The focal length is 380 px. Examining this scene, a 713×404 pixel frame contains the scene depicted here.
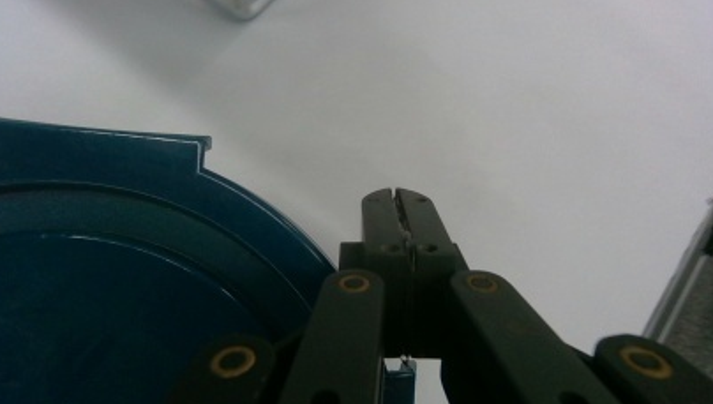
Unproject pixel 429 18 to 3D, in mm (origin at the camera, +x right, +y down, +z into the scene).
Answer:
(34, -84, 174)

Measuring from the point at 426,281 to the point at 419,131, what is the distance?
0.330 ft

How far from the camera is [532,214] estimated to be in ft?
0.573

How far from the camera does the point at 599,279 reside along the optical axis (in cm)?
17.8

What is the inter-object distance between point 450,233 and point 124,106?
141 millimetres

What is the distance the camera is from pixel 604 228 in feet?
0.594

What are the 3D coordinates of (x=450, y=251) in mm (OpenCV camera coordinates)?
(20, 11, 82)

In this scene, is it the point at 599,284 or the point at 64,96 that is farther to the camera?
the point at 599,284

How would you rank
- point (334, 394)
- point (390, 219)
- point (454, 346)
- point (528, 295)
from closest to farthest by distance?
point (334, 394)
point (454, 346)
point (390, 219)
point (528, 295)

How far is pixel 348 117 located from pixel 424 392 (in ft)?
0.390

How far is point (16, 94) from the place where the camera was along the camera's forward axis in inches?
5.57

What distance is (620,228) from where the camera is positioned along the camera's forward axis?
0.599 feet

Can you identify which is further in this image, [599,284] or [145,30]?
[599,284]

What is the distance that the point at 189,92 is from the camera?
152 mm

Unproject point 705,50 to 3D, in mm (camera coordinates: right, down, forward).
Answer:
(187, -82, 203)

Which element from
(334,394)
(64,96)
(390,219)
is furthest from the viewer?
(64,96)

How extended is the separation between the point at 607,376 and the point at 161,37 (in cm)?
17.6

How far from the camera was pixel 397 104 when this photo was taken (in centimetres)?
16.8

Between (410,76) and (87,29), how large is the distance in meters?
0.130

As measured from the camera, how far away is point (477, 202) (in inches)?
6.71

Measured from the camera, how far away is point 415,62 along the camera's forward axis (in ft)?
0.560

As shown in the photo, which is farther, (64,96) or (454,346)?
(64,96)

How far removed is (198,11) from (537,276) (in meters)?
0.185
